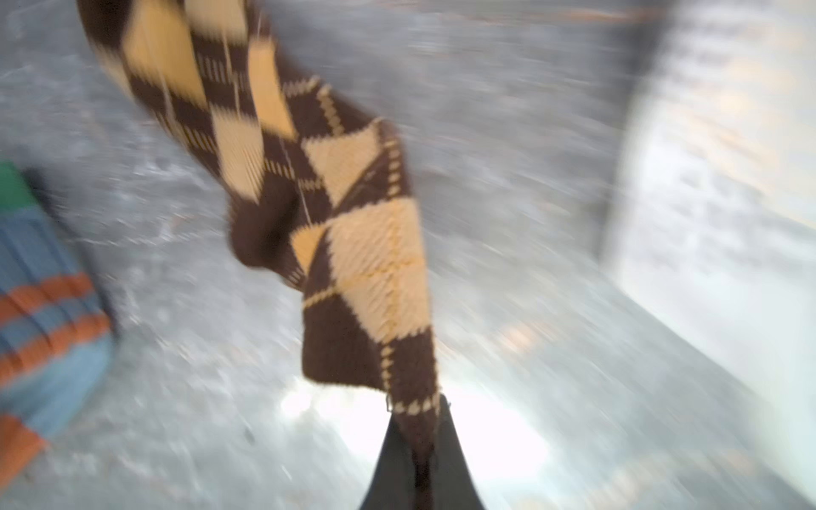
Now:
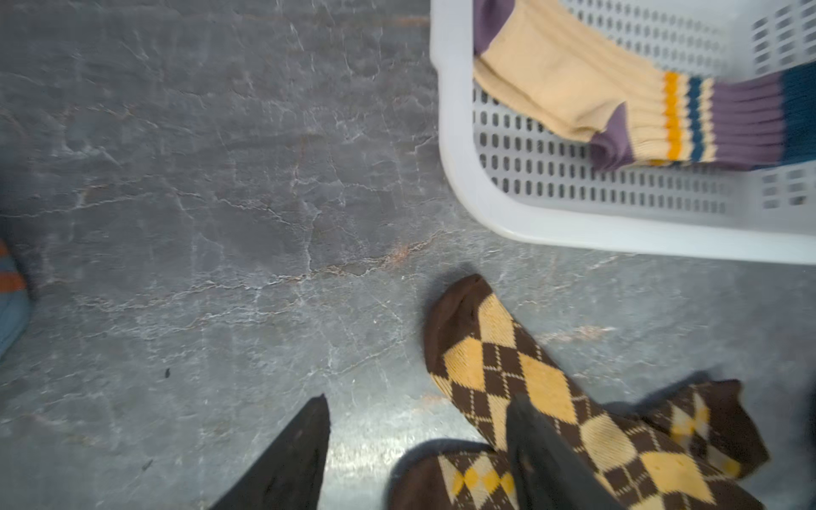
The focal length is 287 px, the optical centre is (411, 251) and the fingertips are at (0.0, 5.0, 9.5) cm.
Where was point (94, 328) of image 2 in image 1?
[177, 376]
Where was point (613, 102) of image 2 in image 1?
out of view
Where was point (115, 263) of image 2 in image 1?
[200, 308]
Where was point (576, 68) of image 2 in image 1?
out of view
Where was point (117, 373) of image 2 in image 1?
[199, 428]
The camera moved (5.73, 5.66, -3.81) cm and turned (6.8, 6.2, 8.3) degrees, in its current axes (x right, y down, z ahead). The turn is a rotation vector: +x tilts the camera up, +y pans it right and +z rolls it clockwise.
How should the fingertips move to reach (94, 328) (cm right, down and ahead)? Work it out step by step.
In image 1: (177, 376)
Lens distortion: small
Corrected for the turn = (177, 376) rotated by (-6.8, -6.2, -8.3) degrees = (127, 477)
Shift in y = 477 − 328 = 149 px
Pixels from centre = 477 − 251 = 226 px
Depth = (focal length × move down − pixels from centre × move ahead) / shift = (287 × 5.66 − 226 × (-3.81)) / 149 = (1624.42 − (-861.06)) / 149 = 2485.48 / 149 = 16.7 cm
Right of the camera ≈ -18.5 cm
Down from the camera ≈ 4.2 cm
From the fingertips = (right, down, depth) − fingertips = (-18.5, 4.2, 16.7) − (0.0, 5.0, 9.5) = (-18.5, -0.8, 7.2) cm
Between the fingers? no
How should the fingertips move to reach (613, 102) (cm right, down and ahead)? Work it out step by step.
In image 1: out of view, so can't triangulate
Depth by eye ≈ 22.3 cm
Right of the camera ≈ 15.8 cm
Down from the camera ≈ -10.9 cm
From the fingertips = (right, down, depth) − fingertips = (15.8, -10.9, 22.3) − (0.0, 5.0, 9.5) = (15.8, -15.9, 12.8) cm
Between the fingers? no
